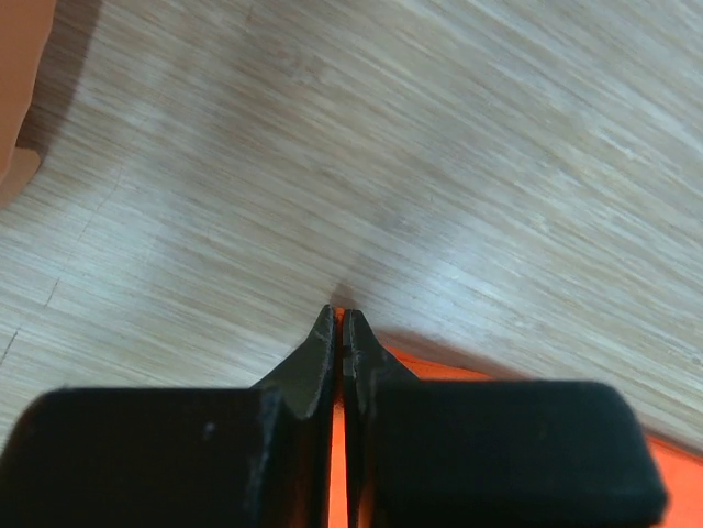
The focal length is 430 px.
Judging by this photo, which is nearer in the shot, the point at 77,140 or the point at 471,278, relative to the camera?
the point at 77,140

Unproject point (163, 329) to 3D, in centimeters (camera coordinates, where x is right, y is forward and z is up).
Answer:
(-6.6, 14.9, -2.2)

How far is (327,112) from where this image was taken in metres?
0.130

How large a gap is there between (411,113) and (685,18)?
0.087m

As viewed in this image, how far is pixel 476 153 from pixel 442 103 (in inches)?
0.75

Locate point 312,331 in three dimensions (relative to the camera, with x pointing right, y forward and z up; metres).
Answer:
(-0.011, 0.121, -0.018)

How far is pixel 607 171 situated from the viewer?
0.143 m

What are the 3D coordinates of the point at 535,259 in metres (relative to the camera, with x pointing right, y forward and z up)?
(0.064, 0.151, 0.003)

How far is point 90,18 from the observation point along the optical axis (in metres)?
0.117

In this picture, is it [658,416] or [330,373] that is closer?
[330,373]

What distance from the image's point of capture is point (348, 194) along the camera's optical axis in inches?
5.46

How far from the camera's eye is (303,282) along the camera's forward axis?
0.147 metres

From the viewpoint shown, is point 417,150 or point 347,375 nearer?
point 347,375

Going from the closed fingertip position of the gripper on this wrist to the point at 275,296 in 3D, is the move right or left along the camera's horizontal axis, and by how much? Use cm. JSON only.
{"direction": "left", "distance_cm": 2.3}

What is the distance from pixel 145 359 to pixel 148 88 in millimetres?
90

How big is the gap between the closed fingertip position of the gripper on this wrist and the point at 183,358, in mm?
59

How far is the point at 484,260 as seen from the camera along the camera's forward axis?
150 millimetres

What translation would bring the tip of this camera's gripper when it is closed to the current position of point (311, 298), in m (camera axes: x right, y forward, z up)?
(-0.011, 0.000, 0.007)

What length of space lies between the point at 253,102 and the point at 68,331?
100 millimetres

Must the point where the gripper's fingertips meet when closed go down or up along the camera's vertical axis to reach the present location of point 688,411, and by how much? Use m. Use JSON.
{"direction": "down", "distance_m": 0.043}

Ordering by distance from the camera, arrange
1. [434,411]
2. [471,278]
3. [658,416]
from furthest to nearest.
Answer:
1. [658,416]
2. [471,278]
3. [434,411]

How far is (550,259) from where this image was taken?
0.152 meters

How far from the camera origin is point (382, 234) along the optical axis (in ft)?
0.473

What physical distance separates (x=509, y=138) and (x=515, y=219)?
0.027 metres

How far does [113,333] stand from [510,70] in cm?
15.6

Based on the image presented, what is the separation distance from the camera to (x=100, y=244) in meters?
0.138

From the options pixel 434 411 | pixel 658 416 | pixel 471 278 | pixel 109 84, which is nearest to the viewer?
pixel 434 411
